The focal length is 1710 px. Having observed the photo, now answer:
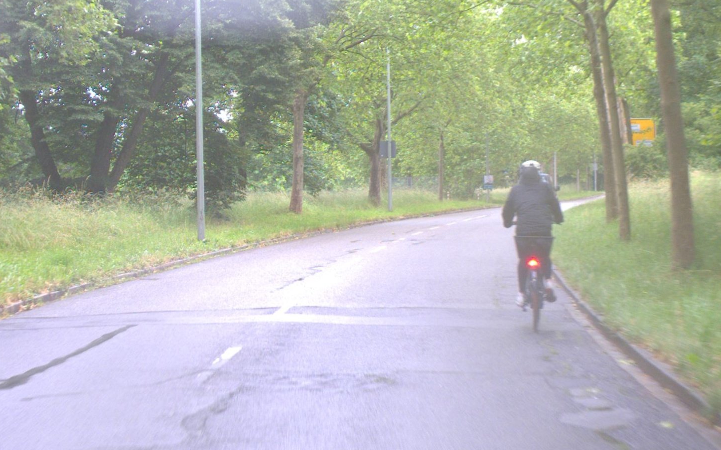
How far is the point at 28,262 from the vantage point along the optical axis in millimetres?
27006

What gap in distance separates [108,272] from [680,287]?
34.5 ft

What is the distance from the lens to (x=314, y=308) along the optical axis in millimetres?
20939

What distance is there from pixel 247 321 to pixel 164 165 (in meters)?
37.5

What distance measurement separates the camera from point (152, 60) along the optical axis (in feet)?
173

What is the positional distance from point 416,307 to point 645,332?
5.43m

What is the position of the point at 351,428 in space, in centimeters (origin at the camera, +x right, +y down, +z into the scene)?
(-6, 130, 1096)

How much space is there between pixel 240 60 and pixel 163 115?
449 centimetres

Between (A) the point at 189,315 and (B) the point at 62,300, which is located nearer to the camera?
(A) the point at 189,315

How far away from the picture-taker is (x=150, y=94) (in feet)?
160

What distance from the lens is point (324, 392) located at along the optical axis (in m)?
12.8

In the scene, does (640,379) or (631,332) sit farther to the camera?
(631,332)

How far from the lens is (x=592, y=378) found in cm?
1383

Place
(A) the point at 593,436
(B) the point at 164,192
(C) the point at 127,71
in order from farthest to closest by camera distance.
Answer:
1. (B) the point at 164,192
2. (C) the point at 127,71
3. (A) the point at 593,436

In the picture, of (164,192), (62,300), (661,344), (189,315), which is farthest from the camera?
(164,192)

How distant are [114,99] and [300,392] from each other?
36.4 metres

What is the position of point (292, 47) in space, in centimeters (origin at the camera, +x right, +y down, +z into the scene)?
(-199, -516, 4968)

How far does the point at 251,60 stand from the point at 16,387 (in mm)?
36277

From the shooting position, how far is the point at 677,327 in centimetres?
1563

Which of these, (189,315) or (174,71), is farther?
(174,71)

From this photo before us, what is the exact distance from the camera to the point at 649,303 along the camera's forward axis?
18745 millimetres

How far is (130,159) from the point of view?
53.5 m

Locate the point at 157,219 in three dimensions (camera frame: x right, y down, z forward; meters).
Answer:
(-5.41, -0.15, 45.60)
